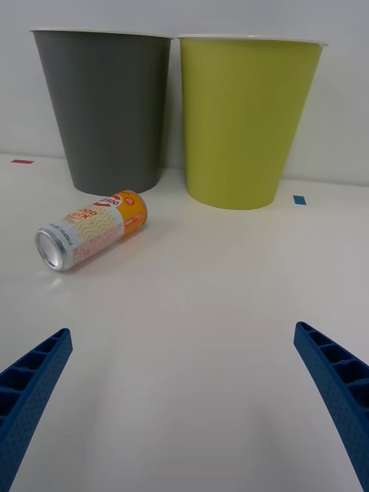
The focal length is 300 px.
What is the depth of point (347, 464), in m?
0.19
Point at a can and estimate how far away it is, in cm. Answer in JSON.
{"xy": [91, 228], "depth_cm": 33.1}
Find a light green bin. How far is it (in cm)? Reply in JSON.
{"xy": [242, 119], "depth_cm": 40.6}
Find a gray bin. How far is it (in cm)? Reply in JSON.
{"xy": [104, 111], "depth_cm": 43.2}
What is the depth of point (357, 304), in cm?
30.9
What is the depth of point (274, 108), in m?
0.40
